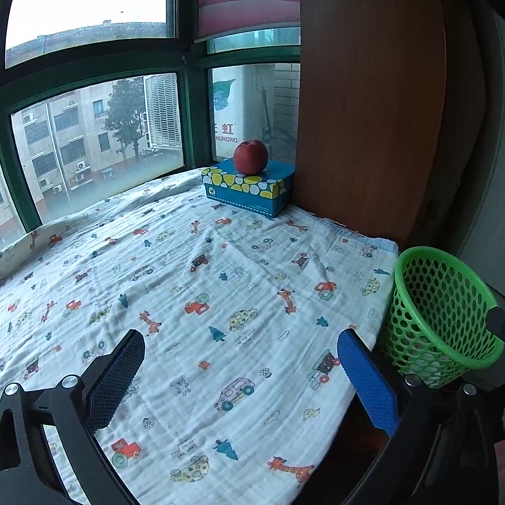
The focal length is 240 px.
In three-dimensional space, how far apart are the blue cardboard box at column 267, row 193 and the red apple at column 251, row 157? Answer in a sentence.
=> A straight line from the blue cardboard box at column 267, row 193 to the red apple at column 251, row 157 would be 96 mm long.
